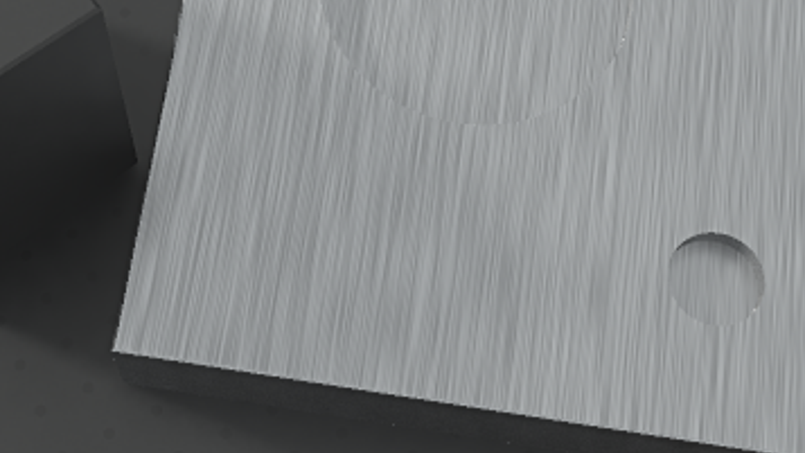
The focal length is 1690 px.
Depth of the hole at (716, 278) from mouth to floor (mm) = 4 mm
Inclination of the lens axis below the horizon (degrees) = 71 deg
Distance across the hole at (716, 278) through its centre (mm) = 15 mm
